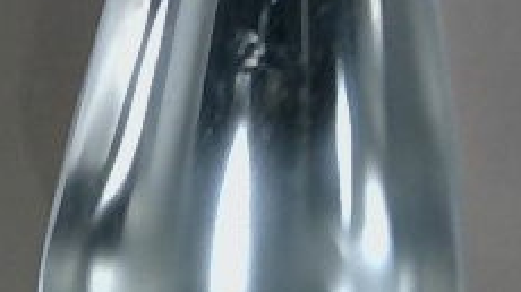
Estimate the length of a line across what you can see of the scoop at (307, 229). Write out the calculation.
Real size ~ 10.4 cm
Edges: (50, 229), (456, 229)
Apparent size = 456 - 50 = 406 px
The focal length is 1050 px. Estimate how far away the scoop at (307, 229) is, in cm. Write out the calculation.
Depth = focal length * real size / apparent size = 1050 * 10.4 / 406 = 26.9 cm
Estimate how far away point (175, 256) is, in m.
0.25
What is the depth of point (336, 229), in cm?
25.2
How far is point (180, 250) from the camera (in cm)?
25.1
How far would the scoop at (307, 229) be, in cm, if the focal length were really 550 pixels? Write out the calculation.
Depth = focal length * real size / apparent size = 550 * 10.4 / 406 = 14.1 cm
